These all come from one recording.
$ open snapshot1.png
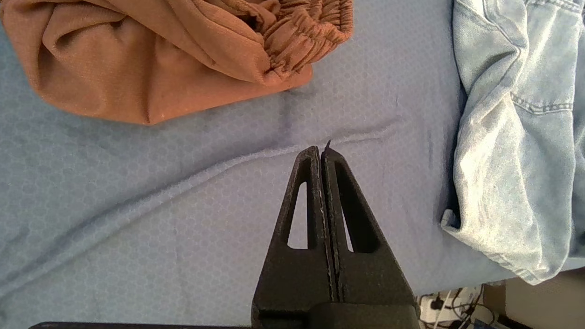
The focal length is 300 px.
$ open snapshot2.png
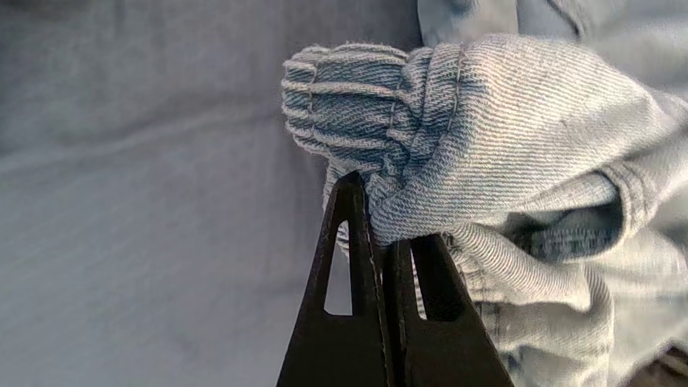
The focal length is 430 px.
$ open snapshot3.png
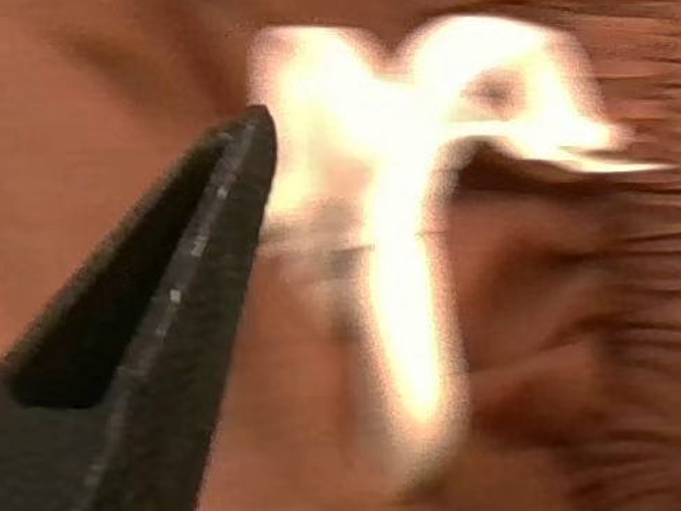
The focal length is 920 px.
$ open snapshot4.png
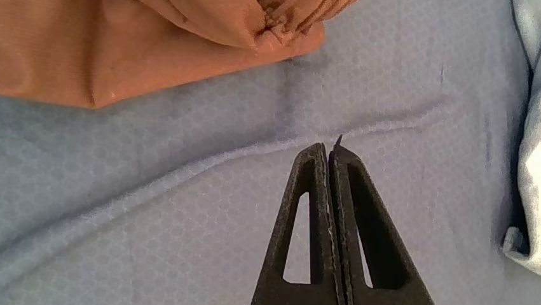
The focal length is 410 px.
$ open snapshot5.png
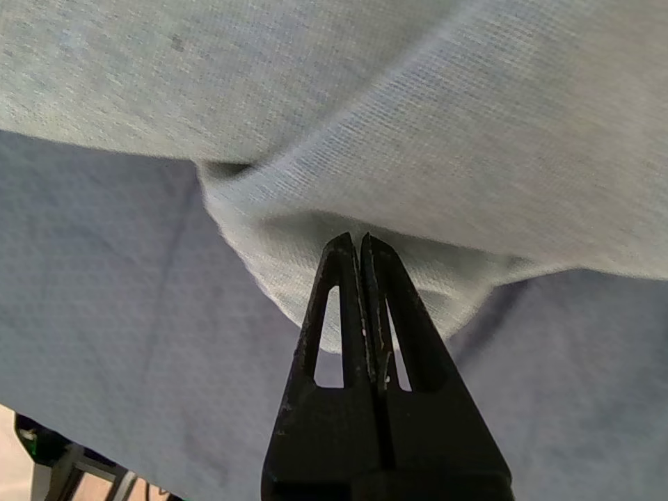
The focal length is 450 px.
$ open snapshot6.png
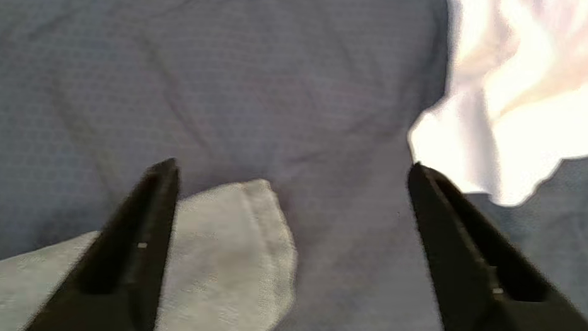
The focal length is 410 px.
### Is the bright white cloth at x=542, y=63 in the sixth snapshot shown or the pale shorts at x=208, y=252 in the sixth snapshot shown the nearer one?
the pale shorts

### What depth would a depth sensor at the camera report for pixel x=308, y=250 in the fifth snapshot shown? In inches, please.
5.8 inches

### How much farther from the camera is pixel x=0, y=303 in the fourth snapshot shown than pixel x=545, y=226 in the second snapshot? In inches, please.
2.5 inches

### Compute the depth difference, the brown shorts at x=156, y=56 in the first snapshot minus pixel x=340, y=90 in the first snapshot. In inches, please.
-3.9 inches

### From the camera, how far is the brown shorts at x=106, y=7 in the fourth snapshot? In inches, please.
8.1 inches

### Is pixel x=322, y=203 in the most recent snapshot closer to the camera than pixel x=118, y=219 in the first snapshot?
no

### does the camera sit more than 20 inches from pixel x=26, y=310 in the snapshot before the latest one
no

